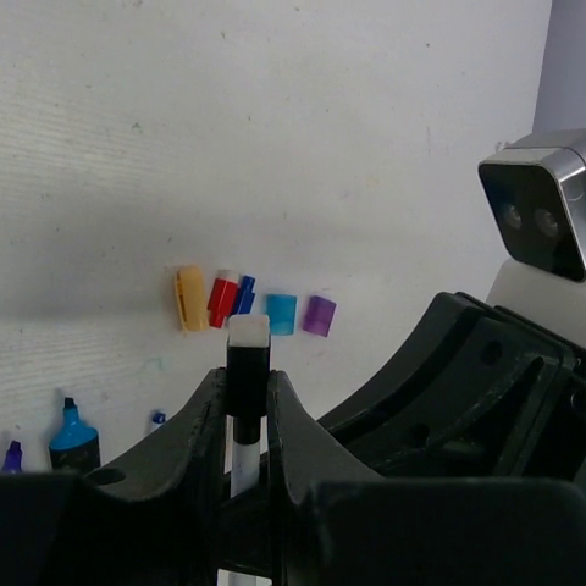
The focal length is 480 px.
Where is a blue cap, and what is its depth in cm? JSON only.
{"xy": [278, 305], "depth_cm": 36.5}
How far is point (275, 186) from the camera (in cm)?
35.7
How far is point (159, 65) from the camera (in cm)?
28.1
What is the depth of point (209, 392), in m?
0.120
